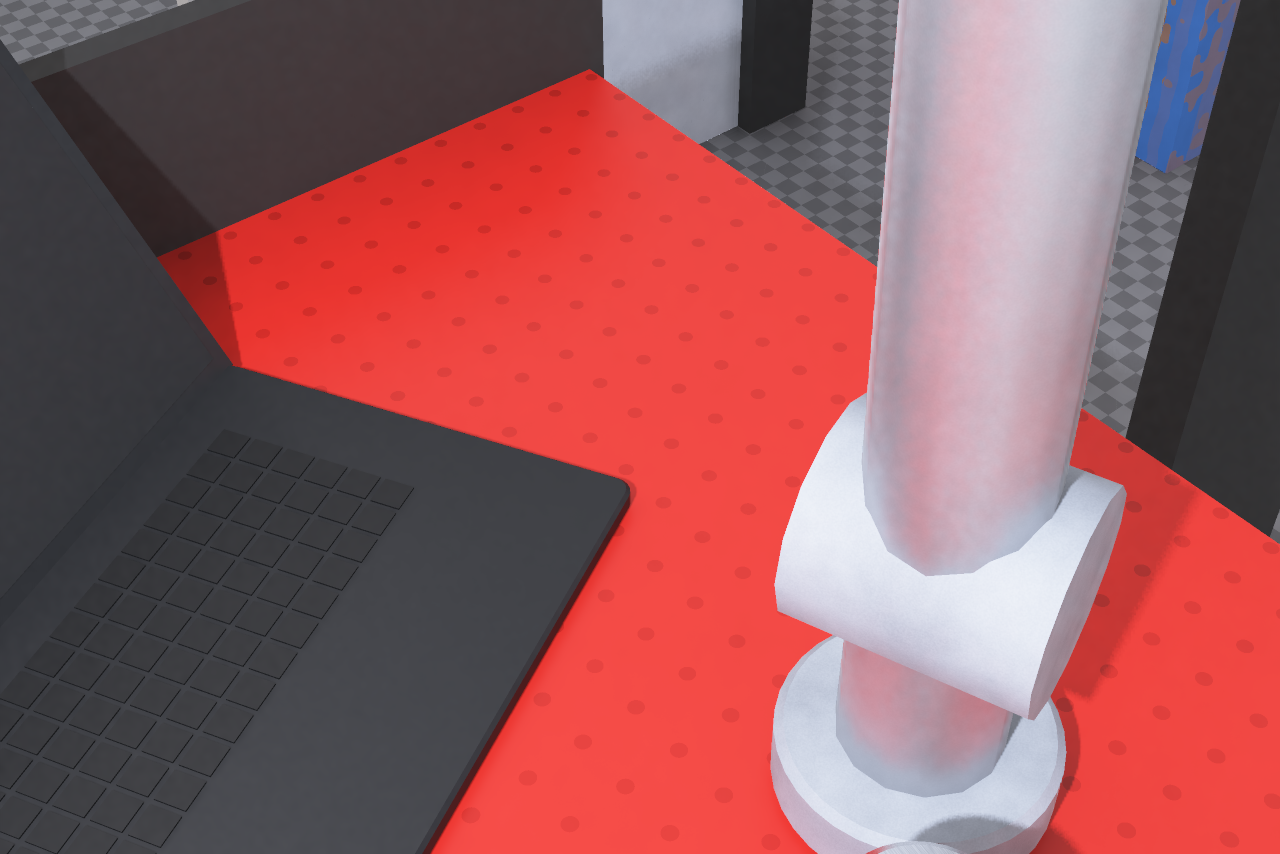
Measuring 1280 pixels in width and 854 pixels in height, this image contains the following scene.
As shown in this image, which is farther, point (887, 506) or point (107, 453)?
point (107, 453)

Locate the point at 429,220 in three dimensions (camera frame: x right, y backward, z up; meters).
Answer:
(-0.127, -1.055, 0.125)

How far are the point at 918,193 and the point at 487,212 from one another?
581mm

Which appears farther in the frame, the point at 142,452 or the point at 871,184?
the point at 871,184

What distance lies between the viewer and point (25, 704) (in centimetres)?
77.8

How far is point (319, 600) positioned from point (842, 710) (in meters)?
0.257

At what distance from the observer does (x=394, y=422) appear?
35.81 inches

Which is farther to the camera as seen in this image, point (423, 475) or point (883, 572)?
point (423, 475)

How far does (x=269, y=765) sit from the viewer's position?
2.476ft

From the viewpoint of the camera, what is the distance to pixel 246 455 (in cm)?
89.1

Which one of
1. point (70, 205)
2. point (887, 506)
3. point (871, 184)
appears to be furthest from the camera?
point (871, 184)

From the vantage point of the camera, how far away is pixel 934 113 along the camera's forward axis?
1.589 feet

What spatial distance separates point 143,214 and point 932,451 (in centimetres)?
59.1

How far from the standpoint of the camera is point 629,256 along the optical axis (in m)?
1.029

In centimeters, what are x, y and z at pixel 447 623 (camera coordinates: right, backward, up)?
(-9.0, -81.2, -9.1)

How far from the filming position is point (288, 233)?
1046mm

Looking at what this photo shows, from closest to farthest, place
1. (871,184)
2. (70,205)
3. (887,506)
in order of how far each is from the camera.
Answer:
1. (887,506)
2. (70,205)
3. (871,184)

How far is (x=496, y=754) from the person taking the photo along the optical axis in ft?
2.536

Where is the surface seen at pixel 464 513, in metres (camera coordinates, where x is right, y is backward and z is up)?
(-0.087, -0.862, -0.043)

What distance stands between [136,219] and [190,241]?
4.1 centimetres

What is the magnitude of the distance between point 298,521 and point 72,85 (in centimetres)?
27.6

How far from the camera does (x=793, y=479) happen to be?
0.895 metres

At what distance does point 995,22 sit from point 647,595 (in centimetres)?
43.9
